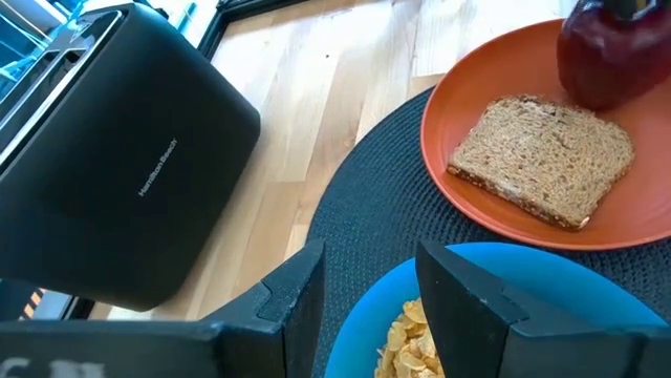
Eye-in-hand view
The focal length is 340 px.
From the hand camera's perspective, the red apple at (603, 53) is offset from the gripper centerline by 65 mm up.
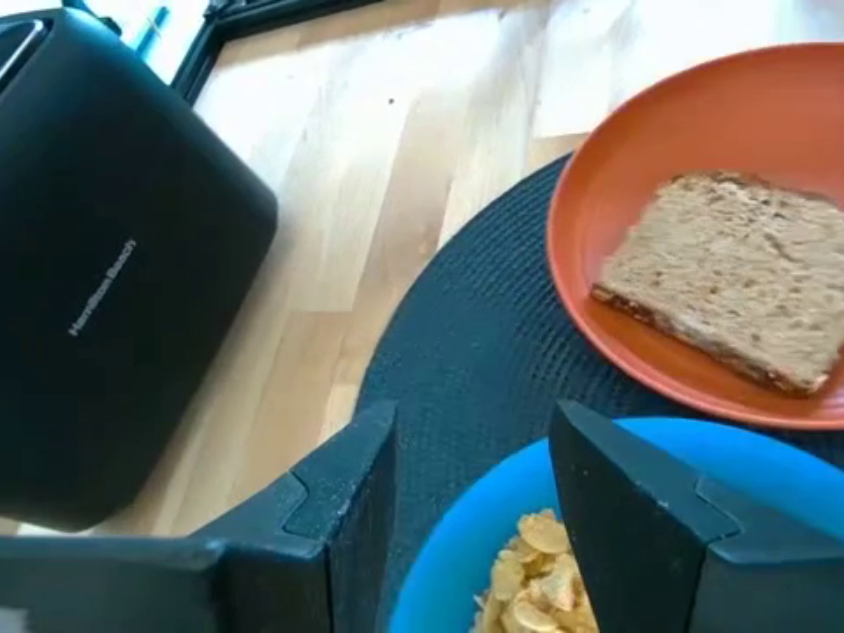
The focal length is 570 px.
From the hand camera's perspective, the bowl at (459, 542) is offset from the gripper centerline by 88 mm down.
